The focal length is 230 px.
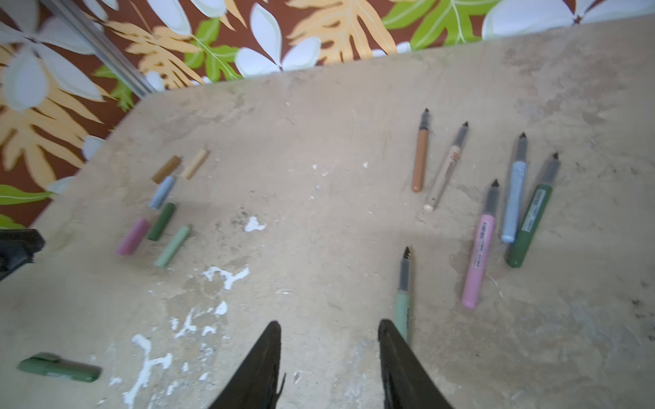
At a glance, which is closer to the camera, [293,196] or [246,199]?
[293,196]

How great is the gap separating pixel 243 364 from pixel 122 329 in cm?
32.9

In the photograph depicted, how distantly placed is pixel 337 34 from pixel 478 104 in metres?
0.286

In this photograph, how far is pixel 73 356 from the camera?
28.9cm

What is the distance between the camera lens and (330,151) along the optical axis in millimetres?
327

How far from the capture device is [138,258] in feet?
1.116

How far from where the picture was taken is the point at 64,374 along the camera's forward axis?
0.268 metres

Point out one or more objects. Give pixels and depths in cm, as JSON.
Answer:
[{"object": "light green pen", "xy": [403, 294], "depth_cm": 20.1}]

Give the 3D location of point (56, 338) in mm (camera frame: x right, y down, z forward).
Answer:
(-367, 172, 312)

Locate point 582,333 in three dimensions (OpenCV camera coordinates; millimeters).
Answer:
(182, 87, 163)

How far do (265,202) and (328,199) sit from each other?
0.298 ft

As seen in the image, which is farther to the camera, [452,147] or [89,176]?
[89,176]

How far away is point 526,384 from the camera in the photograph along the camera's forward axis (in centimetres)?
16.0

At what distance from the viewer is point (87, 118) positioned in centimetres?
59.5

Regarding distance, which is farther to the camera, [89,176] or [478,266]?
[89,176]

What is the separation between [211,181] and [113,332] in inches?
8.64

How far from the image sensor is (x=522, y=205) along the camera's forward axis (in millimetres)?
215

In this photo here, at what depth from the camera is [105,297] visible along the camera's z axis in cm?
32.1
